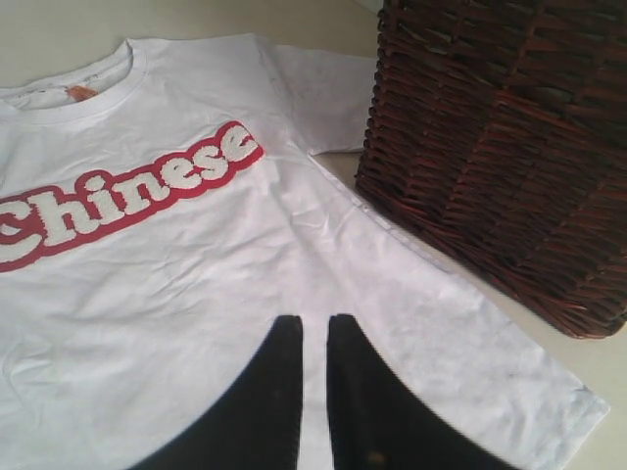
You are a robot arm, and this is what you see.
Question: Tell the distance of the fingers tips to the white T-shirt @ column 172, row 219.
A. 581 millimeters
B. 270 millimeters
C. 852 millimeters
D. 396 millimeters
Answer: D

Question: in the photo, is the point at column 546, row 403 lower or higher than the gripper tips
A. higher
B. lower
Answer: B

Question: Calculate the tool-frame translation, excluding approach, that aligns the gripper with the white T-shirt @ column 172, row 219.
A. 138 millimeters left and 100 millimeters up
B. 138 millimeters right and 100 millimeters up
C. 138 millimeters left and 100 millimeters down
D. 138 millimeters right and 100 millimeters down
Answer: C

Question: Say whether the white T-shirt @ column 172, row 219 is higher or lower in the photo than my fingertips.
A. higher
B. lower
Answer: A

